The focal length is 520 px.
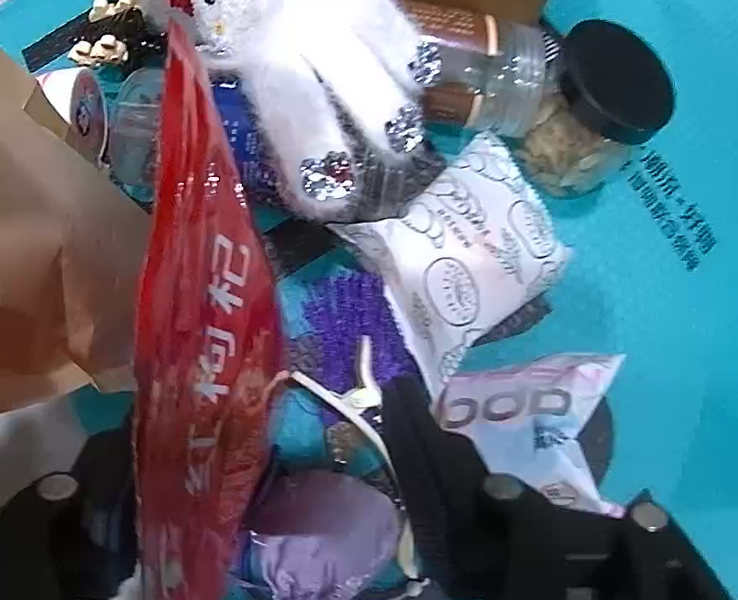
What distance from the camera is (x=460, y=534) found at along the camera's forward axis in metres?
0.072

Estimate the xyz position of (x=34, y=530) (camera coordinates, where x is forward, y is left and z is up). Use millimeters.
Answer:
(55, 44, -34)

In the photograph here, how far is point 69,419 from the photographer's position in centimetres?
19.2

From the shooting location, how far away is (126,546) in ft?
0.216

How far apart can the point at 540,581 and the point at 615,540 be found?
2.0cm

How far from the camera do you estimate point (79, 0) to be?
23.1 centimetres

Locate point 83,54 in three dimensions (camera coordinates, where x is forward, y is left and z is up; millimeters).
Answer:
(216, 148, 127)

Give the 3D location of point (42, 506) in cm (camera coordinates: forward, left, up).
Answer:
(6.1, 4.6, -3.3)

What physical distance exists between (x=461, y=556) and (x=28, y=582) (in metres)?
0.059

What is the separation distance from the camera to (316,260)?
0.212 m

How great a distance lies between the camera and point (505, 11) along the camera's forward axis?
8.34 inches

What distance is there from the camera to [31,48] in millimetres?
221

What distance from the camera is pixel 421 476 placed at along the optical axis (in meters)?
0.088

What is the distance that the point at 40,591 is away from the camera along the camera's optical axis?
46mm
